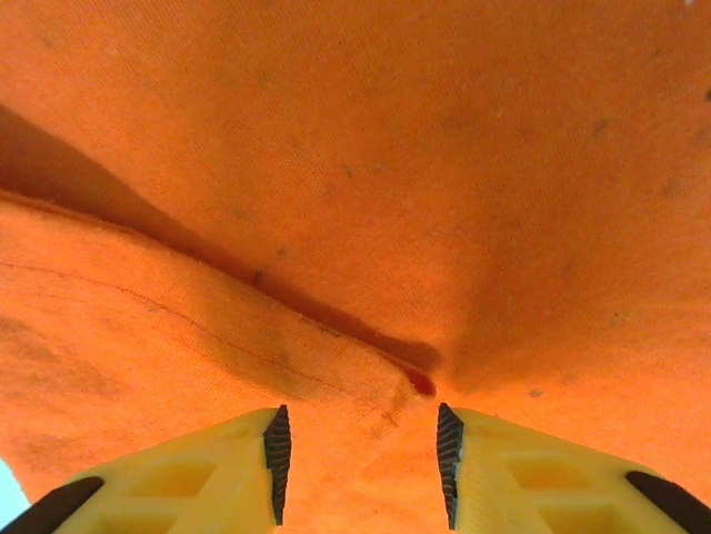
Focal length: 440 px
**Question:** Report the depth value at pixel [66, 86]. Answer in metres.
**Answer:** 0.073 meters, roughly.

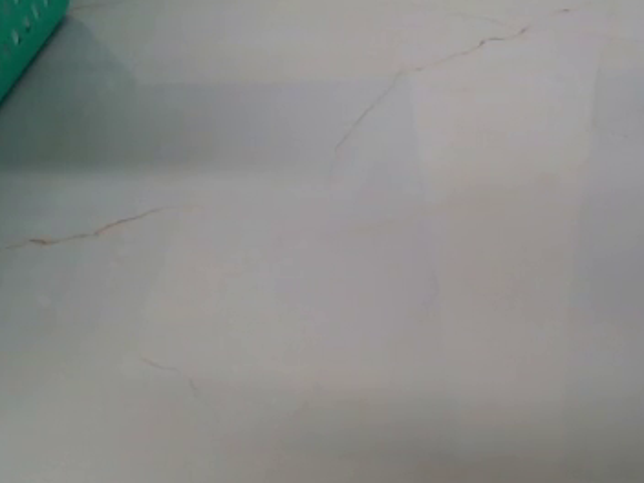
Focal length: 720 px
**Question:** Report the depth value at pixel [123, 154]. Answer in metres.
**Answer:** 0.288 meters, roughly.

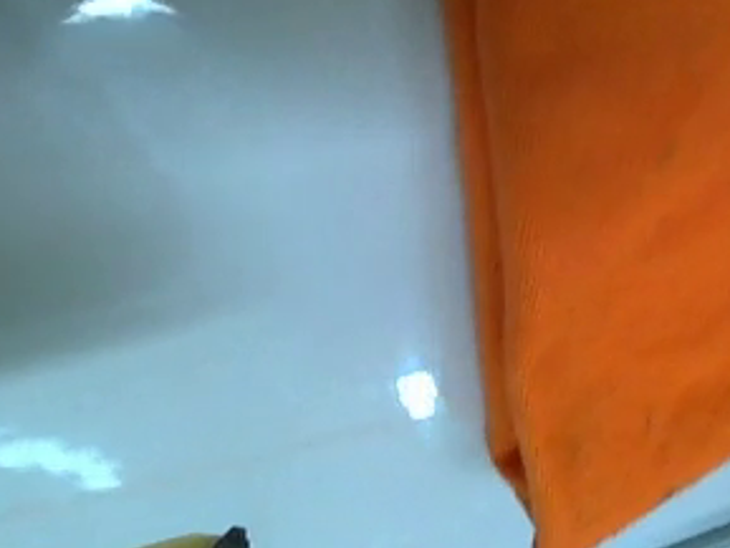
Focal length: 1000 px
**Question:** Report the depth value at pixel [36, 233]. Answer in metres.
**Answer:** 0.101 meters, roughly.

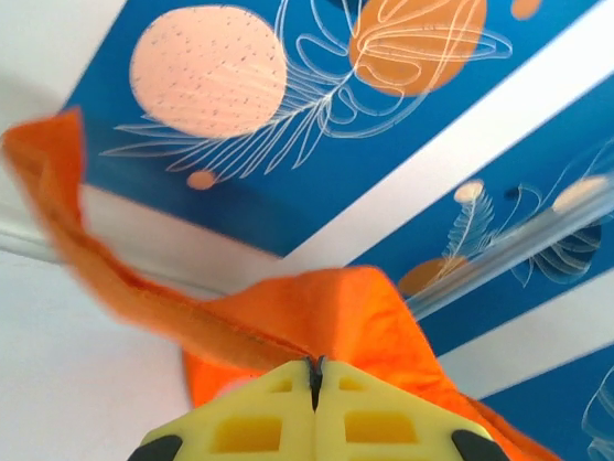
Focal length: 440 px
**Question:** Report the depth value at pixel [404, 403]. Answer in metres.
**Answer:** 0.072 meters, roughly.

